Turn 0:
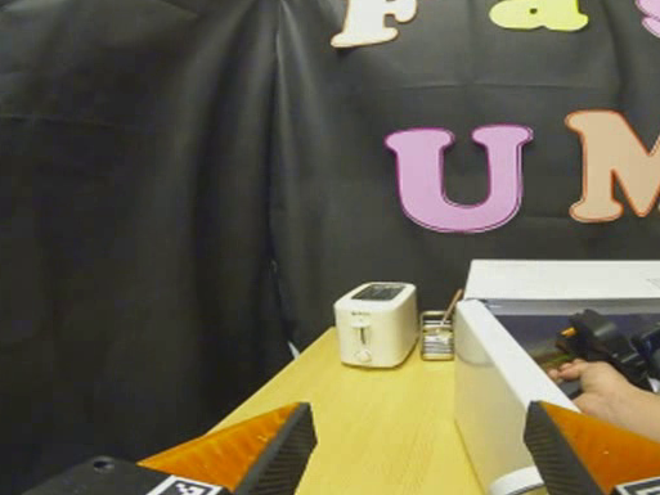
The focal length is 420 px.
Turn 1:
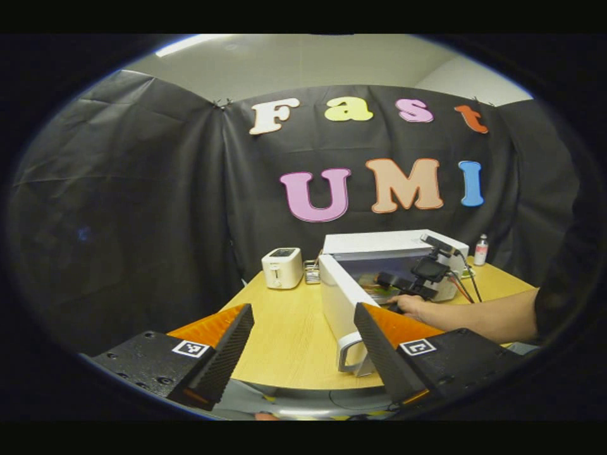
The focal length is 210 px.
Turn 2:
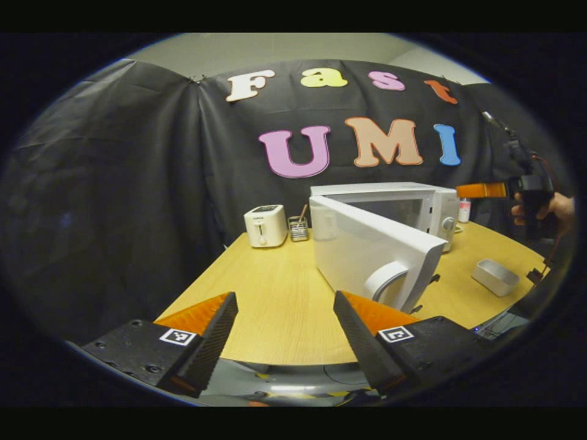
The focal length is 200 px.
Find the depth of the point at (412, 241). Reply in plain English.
Somewhere near 6.5 inches.
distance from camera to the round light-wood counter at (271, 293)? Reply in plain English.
The round light-wood counter at (271, 293) sits about 17.0 inches away.
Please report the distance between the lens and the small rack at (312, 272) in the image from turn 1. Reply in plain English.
It's 33.0 inches away.
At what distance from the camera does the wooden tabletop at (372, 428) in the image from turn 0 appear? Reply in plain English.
About 22.6 inches from the camera.
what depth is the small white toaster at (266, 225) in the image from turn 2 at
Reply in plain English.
Estimated at 26.0 inches.
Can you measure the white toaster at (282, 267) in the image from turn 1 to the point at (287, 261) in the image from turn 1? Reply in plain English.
Somewhere around 1.2 inches.
